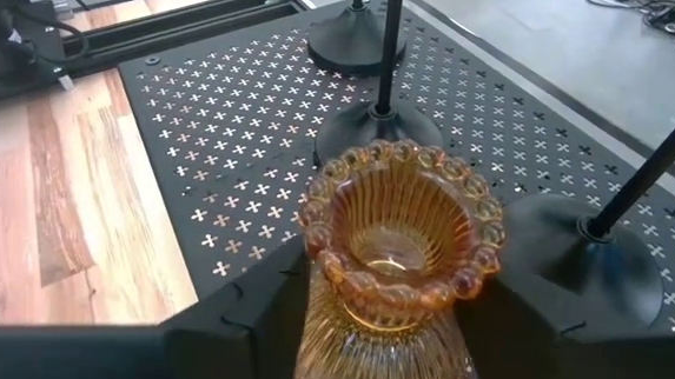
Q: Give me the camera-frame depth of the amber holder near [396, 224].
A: 3.6 inches
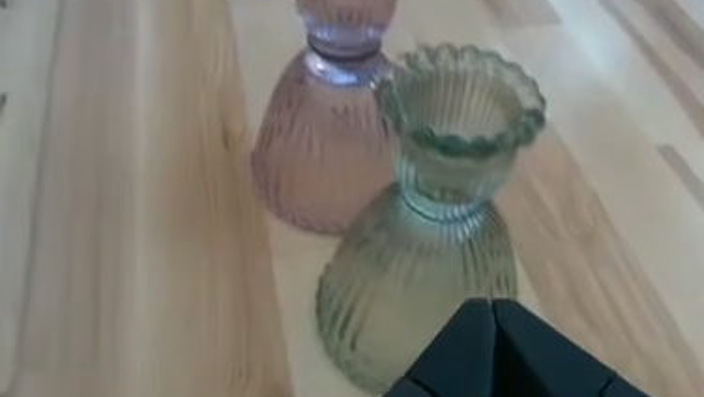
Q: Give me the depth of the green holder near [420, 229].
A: 6.3 inches
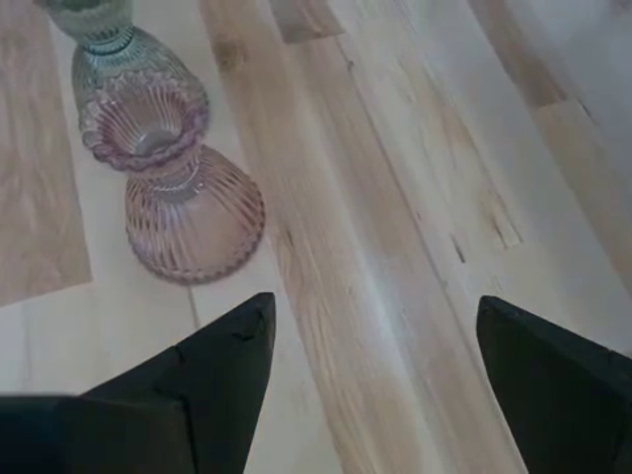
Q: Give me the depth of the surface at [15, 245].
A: 8.6 inches
